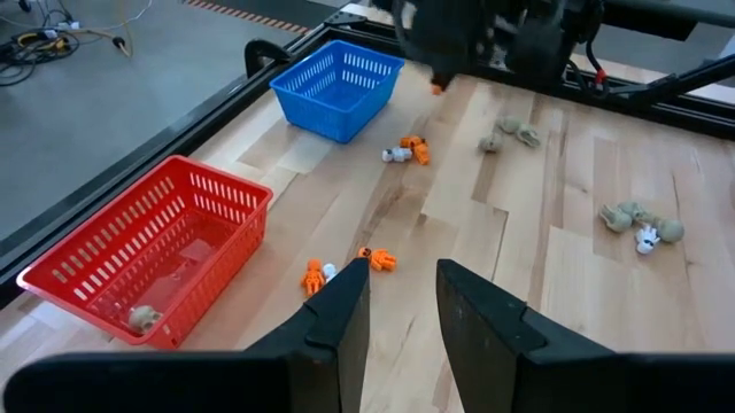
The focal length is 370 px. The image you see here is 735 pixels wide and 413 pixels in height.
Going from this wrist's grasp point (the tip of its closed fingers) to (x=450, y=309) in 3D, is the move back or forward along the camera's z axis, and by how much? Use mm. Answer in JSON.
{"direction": "back", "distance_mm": 18}

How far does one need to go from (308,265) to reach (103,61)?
2.603 meters

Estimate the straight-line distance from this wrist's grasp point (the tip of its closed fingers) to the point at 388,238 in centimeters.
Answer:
25.8

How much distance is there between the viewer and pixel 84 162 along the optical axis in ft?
5.361

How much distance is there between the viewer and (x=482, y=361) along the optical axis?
74 millimetres

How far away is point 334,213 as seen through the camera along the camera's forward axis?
0.384 metres

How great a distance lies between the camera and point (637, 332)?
0.315m

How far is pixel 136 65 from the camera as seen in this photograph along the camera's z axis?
7.202 ft

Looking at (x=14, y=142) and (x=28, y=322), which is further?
(x=14, y=142)

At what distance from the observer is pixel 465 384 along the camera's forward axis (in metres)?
0.083

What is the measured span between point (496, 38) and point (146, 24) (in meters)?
3.001

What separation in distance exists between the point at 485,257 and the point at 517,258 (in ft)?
0.104

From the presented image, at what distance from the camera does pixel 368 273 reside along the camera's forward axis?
9.4 cm

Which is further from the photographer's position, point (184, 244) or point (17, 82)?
point (17, 82)

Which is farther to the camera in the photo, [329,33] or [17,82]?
[17,82]

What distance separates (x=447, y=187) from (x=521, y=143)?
0.463 ft

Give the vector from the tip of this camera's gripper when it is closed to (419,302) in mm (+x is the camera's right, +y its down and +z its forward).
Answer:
(32, 61, 212)

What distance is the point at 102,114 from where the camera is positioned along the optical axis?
1.867 meters

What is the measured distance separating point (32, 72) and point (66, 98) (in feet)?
1.234

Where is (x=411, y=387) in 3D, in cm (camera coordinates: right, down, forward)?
(3.0, 13.2, 27.5)

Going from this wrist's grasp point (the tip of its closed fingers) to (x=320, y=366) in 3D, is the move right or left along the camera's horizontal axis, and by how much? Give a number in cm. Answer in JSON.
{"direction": "left", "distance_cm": 1.6}

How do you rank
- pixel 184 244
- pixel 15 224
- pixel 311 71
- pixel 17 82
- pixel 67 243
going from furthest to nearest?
pixel 17 82 → pixel 15 224 → pixel 311 71 → pixel 184 244 → pixel 67 243

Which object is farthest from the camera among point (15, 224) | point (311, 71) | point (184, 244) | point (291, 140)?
point (15, 224)

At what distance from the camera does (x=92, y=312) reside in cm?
29.1

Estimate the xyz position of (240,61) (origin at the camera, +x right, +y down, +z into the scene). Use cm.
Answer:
(-80.3, -91.7, 228.2)

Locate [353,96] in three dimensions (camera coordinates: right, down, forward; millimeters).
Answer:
(-26, -163, 538)

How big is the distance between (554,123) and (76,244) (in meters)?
0.559
